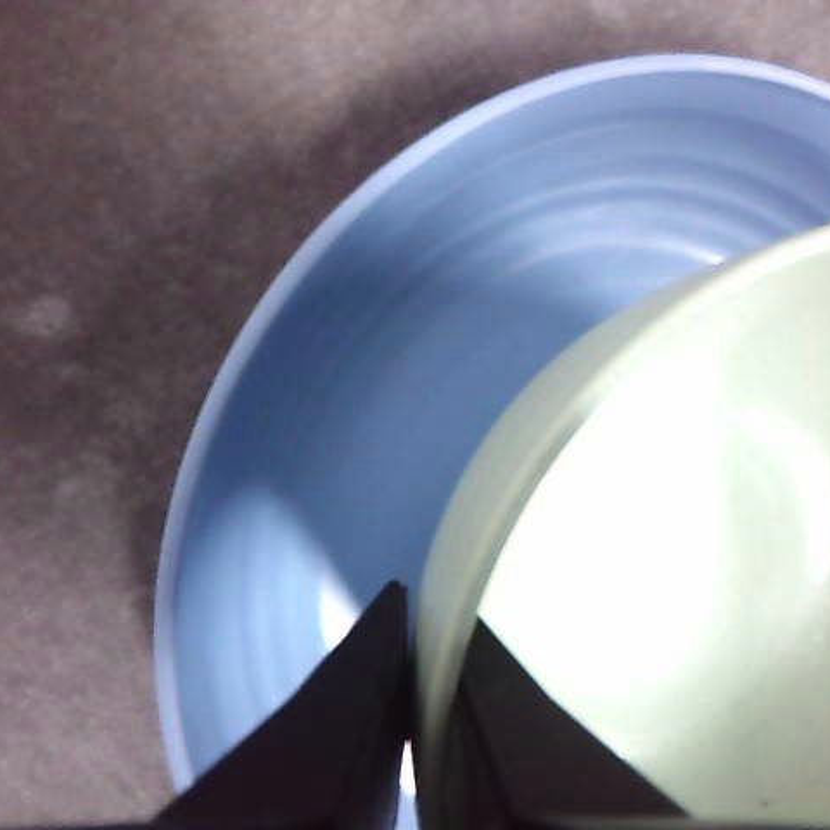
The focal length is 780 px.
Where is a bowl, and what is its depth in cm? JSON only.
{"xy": [702, 528], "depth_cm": 16.7}
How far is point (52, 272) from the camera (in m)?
0.140
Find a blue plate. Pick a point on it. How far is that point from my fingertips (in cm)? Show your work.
Where the fingertips would meet: pixel (427, 604), depth ≈ 12.3 cm
Blue plate: pixel (599, 182), depth ≈ 15.5 cm
Ahead = object depth - fingertip depth = 15.5 - 12.3 = 3.2 cm
Right of the fingertips ≈ 3.4 cm
Down from the fingertips ≈ -7.6 cm
Straight-line distance = √(ahead² + right² + down²) = √(3.2² + 3.4² + (-7.6)²) = 8.9 cm
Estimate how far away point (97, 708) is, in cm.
15.1
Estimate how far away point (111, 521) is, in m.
0.148
